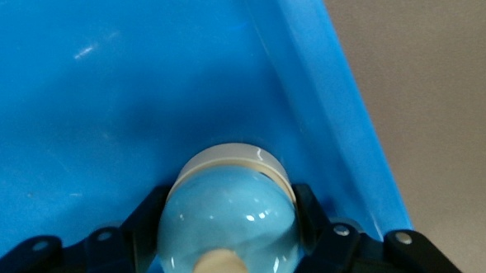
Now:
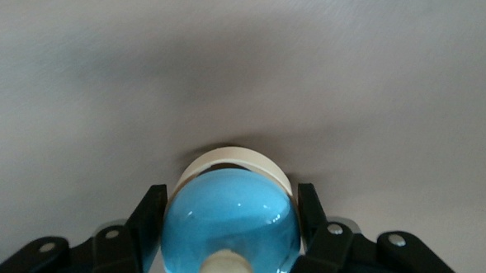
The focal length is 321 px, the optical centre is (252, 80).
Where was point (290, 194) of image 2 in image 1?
moved
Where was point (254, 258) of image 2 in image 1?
moved
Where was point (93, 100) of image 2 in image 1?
out of view
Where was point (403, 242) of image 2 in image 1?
on the gripper
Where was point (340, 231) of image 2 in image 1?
on the gripper
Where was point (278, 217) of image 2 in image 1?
moved
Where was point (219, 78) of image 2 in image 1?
out of view
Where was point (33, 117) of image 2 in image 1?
out of view
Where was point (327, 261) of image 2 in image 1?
on the gripper
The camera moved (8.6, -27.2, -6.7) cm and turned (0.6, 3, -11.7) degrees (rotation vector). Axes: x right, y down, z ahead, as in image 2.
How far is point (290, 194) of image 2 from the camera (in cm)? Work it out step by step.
In image 1: it moved, so can't triangulate
Depth by eye ~ 14.1 cm
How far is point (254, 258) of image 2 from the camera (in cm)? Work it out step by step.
In image 1: it moved, so can't triangulate
Depth by eye ~ 11.6 cm
